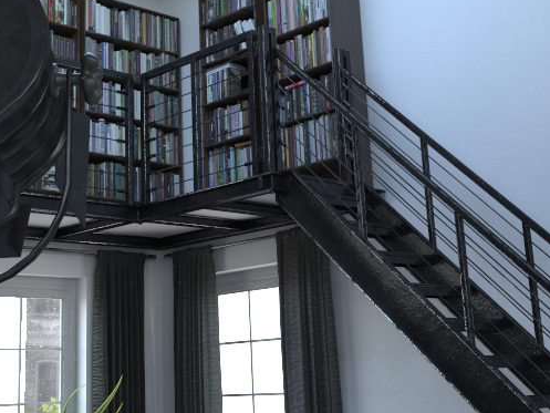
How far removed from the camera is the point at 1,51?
1305 mm

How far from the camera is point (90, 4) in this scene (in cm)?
674

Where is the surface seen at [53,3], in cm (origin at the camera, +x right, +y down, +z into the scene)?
(-150, -137, 653)

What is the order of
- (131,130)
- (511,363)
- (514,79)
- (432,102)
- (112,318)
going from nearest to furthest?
(511,363), (514,79), (432,102), (131,130), (112,318)

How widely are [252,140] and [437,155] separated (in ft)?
3.52

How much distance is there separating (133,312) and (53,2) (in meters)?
2.19

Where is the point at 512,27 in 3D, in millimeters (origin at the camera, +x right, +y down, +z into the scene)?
(1284, -968, 5268)

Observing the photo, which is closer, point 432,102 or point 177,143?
point 432,102

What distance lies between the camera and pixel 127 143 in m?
5.97

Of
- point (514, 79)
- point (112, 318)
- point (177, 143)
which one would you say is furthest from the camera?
point (177, 143)

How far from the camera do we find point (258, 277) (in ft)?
21.9

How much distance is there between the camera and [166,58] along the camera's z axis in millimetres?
7173

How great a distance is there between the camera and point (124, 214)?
587cm

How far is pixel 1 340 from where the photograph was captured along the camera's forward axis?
20.8 ft

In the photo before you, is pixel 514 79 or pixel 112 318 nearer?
pixel 514 79

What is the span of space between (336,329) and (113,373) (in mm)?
1610

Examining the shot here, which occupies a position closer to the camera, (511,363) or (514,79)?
(511,363)

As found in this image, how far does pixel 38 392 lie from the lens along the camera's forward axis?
6.50 meters

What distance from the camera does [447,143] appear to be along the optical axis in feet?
18.1

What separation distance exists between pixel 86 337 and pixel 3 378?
1.99 feet

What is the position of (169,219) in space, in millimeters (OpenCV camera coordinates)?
(-654, 80, 6110)

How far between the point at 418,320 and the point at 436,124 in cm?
147

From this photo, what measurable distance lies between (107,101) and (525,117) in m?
2.94
